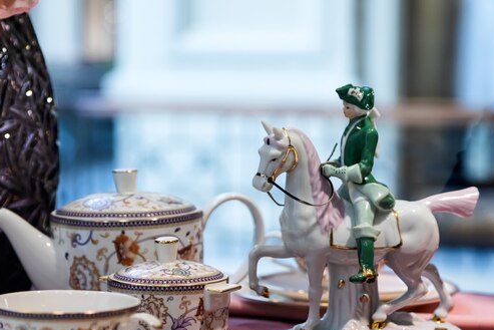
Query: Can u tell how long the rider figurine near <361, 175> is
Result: About 0.14 m.
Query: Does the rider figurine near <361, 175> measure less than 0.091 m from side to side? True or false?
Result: True.
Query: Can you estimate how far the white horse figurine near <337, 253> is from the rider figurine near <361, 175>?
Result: About 0.06 m.
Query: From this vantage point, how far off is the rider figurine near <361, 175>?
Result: About 1.29 m.
